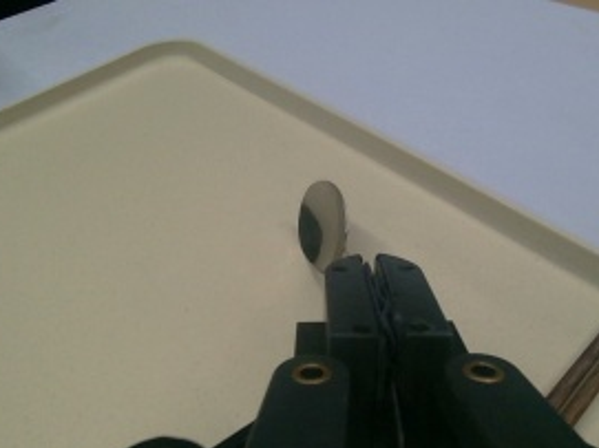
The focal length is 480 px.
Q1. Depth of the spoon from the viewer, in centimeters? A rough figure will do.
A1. Approx. 19 centimetres.

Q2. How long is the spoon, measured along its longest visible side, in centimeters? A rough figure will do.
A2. Approx. 4 centimetres.

